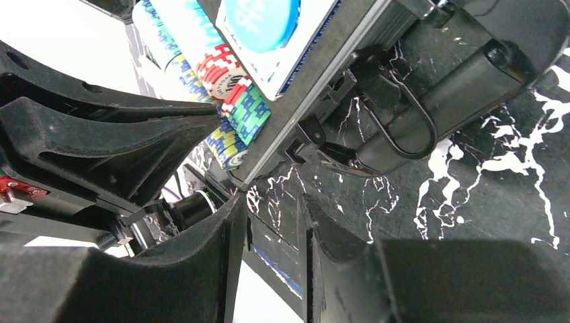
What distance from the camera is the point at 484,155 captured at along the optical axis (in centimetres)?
15.2

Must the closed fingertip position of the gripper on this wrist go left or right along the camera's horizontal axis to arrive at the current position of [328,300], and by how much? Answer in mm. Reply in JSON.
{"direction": "right", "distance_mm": 17}

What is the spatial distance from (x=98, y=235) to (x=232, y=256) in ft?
0.30

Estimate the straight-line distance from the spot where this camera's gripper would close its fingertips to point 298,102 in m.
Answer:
0.06

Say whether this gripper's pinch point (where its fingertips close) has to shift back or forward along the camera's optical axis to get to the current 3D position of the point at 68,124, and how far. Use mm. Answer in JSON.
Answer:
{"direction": "back", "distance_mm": 36}

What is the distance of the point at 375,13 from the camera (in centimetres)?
11.5

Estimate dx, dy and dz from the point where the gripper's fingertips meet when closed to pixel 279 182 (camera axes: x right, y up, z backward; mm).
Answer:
(2, -2, -163)

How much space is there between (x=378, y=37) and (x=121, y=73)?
0.59m

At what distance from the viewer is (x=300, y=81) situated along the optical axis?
0.524 feet

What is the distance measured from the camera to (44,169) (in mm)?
107

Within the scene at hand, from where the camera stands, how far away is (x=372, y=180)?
0.21 meters

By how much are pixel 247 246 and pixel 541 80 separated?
0.39 meters

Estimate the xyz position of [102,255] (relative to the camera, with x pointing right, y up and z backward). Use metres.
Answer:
(-0.025, -0.013, -0.040)

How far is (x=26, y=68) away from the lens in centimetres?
11.7

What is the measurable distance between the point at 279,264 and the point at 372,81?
1.008 ft

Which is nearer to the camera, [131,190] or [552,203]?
[552,203]

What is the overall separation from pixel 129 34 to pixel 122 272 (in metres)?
0.58

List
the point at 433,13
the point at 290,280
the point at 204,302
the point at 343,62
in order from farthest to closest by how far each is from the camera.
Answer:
the point at 290,280 > the point at 343,62 > the point at 433,13 > the point at 204,302

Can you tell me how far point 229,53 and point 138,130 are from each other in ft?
0.28

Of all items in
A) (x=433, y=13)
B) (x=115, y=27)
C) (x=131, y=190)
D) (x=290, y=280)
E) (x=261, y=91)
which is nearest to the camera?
(x=433, y=13)

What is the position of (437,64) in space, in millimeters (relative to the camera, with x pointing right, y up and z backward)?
(80, 52, -152)

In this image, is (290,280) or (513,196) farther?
(290,280)

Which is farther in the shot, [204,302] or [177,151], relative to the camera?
[177,151]

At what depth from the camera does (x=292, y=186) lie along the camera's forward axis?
0.973 feet

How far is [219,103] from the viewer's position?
0.765 feet

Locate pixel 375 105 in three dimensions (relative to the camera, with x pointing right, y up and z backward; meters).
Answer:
(0.050, 0.032, -0.161)

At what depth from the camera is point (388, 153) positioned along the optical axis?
0.17 m
